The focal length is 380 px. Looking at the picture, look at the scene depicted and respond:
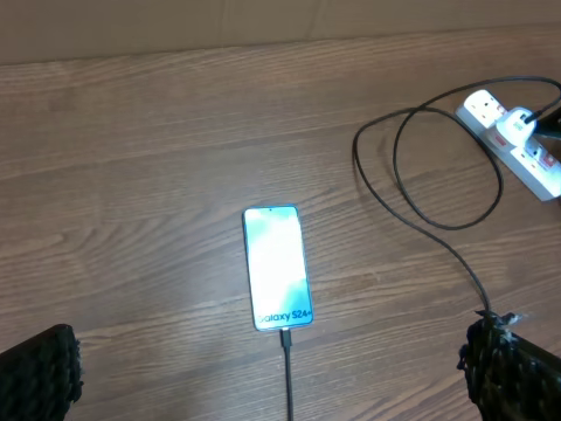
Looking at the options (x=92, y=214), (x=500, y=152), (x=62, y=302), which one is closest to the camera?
(x=62, y=302)

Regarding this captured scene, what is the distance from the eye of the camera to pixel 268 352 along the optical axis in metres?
0.47

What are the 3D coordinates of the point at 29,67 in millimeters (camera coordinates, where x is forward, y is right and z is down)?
(509, -350, -200)

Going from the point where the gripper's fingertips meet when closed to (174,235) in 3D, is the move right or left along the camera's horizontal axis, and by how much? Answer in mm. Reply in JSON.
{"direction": "left", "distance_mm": 132}

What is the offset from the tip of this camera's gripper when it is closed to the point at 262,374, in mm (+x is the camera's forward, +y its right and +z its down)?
(364, -17, 165)

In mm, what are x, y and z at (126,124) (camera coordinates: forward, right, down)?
(516, -214, -119)

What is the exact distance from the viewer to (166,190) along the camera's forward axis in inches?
19.71

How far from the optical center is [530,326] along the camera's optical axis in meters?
0.56

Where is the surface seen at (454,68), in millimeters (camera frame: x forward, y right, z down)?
(673, 301, -247)

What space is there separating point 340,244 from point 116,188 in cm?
31.0

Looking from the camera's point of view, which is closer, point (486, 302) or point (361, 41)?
point (486, 302)

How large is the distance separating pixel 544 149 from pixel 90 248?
2.266ft

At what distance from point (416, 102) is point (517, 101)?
0.647ft

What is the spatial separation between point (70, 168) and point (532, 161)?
26.86 inches

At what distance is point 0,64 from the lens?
1.644 ft

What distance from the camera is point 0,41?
0.47 meters

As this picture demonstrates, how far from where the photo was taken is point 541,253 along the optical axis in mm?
597

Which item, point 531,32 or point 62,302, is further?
point 531,32

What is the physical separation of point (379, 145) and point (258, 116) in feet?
0.62

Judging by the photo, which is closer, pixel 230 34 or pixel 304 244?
pixel 304 244

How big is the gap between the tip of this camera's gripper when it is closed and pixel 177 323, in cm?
39.2

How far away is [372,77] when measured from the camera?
2.064 feet

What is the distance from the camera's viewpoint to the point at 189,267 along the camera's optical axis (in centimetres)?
47.7

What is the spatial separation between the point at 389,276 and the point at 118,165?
1.306 ft

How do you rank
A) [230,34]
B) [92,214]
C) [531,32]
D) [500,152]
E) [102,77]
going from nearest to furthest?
[92,214]
[102,77]
[230,34]
[500,152]
[531,32]

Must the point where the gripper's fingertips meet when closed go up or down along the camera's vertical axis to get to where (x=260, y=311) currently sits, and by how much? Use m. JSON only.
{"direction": "down", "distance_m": 0.092}

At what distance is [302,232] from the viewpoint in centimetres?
52.4
